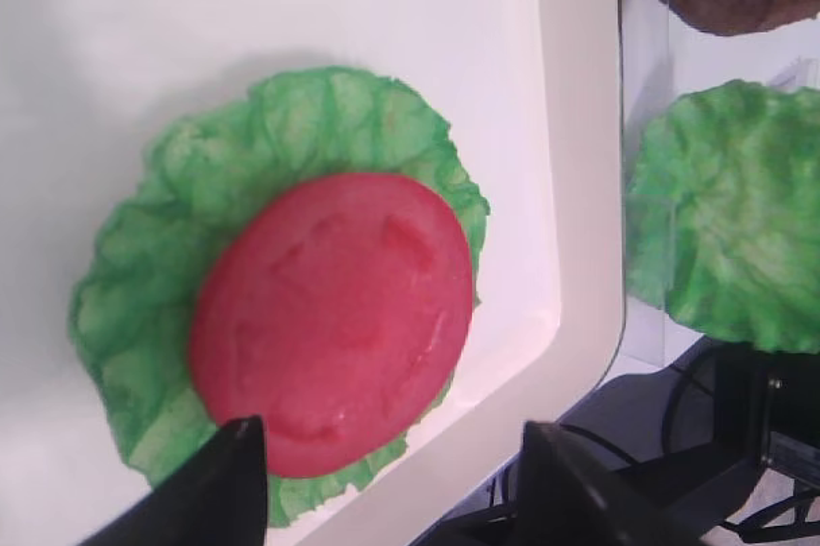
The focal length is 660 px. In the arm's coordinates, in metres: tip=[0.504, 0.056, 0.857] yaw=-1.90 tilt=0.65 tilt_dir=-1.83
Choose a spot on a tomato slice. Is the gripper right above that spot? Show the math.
Tomato slice: pixel (335, 321)
Going straight down, the gripper lands at: (273, 360)
Gap right in the picture ≈ 0.017 m
Gap up in the picture ≈ 0.007 m
Picture right, in the arm's axes = (cos(yaw), sin(yaw)) = (cos(-1.90), sin(-1.90)) = (-0.323, -0.946)
Picture up, in the arm's axes = (-sin(yaw), cos(yaw)) = (0.946, -0.323)
Move = gap right * picture right + gap up * picture up = 0.017 * (-0.323, -0.946) + 0.007 * (0.946, -0.323) = (0.001, -0.018) m
New position = tip + move = (0.504, 0.056) + (0.001, -0.018) = (0.505, 0.038) m
Distance to move = sqrt(0.001^2 + (-0.018)^2) = 0.018 m
Lined up (within 0.02 m)? 0.018 < 0.02, so yes
